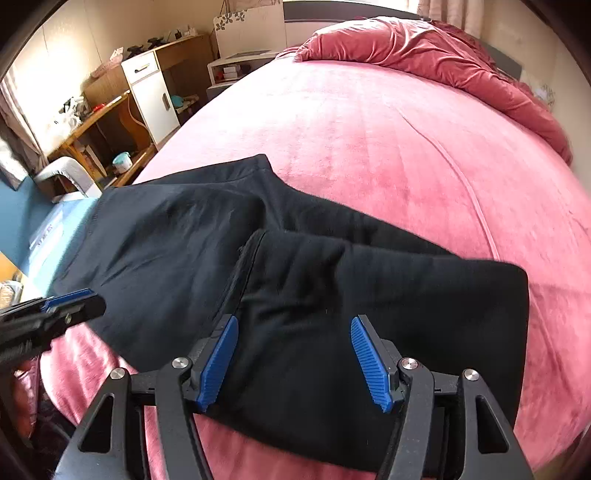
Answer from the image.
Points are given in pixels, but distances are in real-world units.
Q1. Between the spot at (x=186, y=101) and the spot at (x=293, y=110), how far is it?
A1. Roughly 163.3 centimetres.

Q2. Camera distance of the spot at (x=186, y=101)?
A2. It's roughly 135.9 centimetres from the lens.

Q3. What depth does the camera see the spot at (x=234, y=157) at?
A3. 29.1 centimetres.

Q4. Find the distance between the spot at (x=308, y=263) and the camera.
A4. Its depth is about 15.6 centimetres.

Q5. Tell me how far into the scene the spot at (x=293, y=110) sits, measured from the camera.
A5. Around 36.7 centimetres.

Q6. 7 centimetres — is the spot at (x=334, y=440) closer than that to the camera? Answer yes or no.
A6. no

